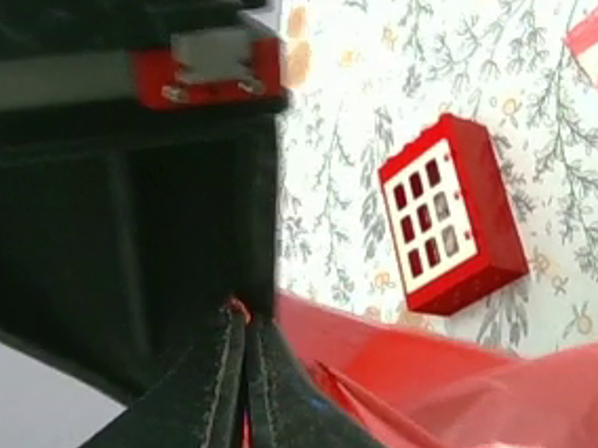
1. If you measured from the camera, would pixel (87, 415) or pixel (93, 318) be closer? Use a full sentence.
Comparing pixel (87, 415) with pixel (93, 318), the nearer to the camera is pixel (93, 318).
2. If you measured from the camera, would pixel (594, 123) or pixel (445, 91) be closer? Use a full sentence.
Comparing pixel (594, 123) with pixel (445, 91), the nearer to the camera is pixel (594, 123).
3. If you measured from the camera, would pixel (234, 64) or pixel (449, 51) be closer? Use a full sentence.
Comparing pixel (234, 64) with pixel (449, 51), the nearer to the camera is pixel (234, 64).
4. How far is pixel (232, 17) from where the picture was taken? Use a full sentence.
Relative to the camera, pixel (232, 17) sits at a depth of 105 mm.
5. Now find how far pixel (234, 64) is from pixel (87, 415). Tell me briefly.
Straight-line distance, pixel (87, 415) to pixel (234, 64): 532 mm.
